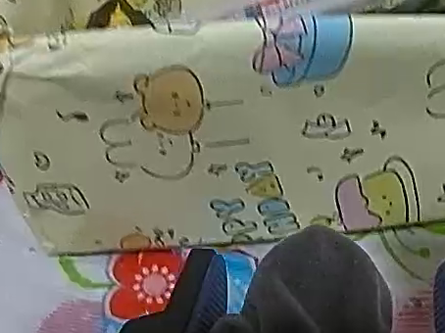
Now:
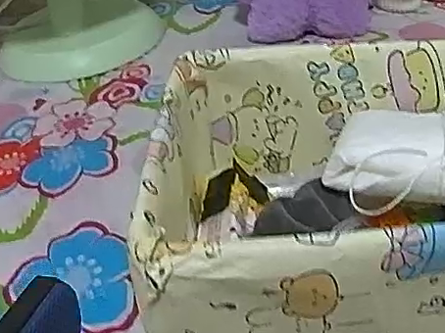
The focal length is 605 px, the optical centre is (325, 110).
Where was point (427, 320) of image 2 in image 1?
[315, 146]
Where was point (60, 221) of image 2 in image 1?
out of view
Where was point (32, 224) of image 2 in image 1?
out of view
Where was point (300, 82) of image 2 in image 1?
out of view
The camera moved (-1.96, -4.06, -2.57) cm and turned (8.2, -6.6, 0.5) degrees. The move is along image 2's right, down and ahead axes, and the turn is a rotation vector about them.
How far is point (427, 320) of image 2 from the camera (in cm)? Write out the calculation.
In image 1: (315, 146)
Lens distortion: too large to triangulate
Depth ≈ 21.8 cm
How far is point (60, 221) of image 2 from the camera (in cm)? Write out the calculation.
In image 1: out of view, so can't triangulate
Depth ≈ 34.3 cm
